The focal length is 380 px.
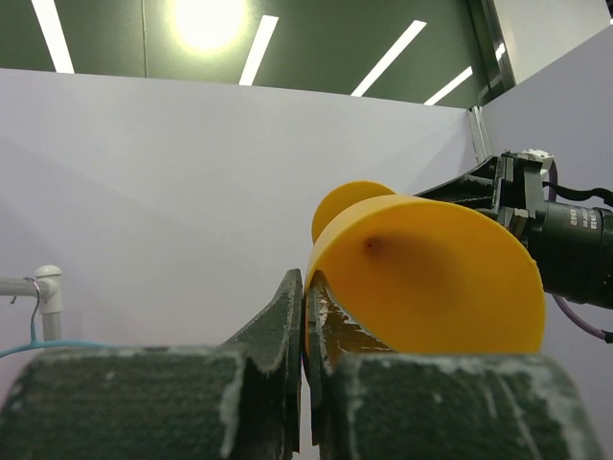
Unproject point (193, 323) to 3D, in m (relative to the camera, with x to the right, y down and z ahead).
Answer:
(-0.201, 0.159, 0.632)

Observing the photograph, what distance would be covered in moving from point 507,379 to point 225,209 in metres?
0.690

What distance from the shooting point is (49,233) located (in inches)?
23.28

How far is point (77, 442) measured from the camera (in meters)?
0.029

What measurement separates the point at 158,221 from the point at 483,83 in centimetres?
125.9

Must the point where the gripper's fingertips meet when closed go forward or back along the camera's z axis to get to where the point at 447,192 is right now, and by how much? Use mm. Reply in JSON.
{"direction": "forward", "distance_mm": 96}

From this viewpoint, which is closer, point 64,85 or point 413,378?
point 413,378

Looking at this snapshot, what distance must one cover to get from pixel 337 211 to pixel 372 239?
87mm

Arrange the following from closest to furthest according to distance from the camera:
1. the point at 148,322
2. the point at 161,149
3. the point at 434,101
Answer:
the point at 148,322 < the point at 161,149 < the point at 434,101

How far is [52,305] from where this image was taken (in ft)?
1.602

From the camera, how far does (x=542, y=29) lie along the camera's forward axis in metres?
1.408

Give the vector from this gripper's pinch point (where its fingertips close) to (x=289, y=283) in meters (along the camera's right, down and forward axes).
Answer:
(-0.005, -0.001, -0.023)

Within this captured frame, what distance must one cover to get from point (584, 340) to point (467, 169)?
0.469 meters

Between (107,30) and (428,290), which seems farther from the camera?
(107,30)

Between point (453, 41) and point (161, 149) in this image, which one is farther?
point (453, 41)

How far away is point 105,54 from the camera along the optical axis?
858mm

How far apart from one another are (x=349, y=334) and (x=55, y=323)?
0.546 metres

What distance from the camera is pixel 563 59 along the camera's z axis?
2.639 feet

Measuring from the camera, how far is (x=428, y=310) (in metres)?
0.169

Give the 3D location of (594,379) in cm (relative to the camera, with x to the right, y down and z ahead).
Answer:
(59.6, 31.6, 78.2)

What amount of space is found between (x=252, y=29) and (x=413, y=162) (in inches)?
23.20

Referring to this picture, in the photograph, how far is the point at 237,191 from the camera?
713 mm

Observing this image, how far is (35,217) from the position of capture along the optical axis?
0.590m

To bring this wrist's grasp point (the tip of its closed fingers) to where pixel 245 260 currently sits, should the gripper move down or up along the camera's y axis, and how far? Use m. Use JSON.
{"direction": "down", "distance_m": 0.037}

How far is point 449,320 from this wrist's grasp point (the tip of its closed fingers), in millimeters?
65

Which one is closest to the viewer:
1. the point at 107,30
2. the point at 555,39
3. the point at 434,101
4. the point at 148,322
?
the point at 148,322

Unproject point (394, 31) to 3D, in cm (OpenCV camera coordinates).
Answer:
(27.7, -67.2, 125.8)
